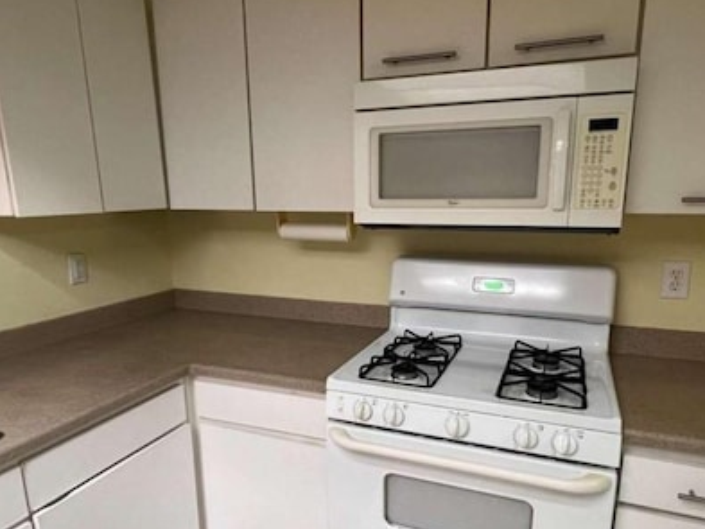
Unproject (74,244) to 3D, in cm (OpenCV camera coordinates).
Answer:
(-102, -6, 195)

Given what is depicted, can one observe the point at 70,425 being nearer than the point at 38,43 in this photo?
Yes

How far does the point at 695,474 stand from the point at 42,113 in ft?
6.30

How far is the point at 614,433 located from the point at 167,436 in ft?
4.13

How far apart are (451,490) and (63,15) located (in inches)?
68.5

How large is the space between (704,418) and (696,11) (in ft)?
3.17

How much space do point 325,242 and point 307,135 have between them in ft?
1.65

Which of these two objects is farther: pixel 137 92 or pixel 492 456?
pixel 137 92

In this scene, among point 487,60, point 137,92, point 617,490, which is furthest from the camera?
point 137,92

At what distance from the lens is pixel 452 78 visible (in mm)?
1396

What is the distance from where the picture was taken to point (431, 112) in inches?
55.9

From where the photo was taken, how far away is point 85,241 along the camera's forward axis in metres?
1.99

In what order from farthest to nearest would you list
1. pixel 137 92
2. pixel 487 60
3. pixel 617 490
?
pixel 137 92
pixel 487 60
pixel 617 490

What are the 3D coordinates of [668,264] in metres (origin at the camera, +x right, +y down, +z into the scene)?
(1.00, 0.01, 1.59)

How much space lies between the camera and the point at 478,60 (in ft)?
4.71

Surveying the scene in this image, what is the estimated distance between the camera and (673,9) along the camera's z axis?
1.25 meters

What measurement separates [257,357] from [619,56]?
1331 millimetres

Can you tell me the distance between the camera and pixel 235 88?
177 centimetres

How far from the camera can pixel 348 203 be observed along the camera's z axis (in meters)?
1.67

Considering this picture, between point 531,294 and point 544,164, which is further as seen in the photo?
point 531,294

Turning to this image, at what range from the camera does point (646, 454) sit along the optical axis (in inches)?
44.7

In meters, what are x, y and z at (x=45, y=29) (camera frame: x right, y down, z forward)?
(-0.86, -0.65, 1.53)

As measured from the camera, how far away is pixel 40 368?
160 centimetres
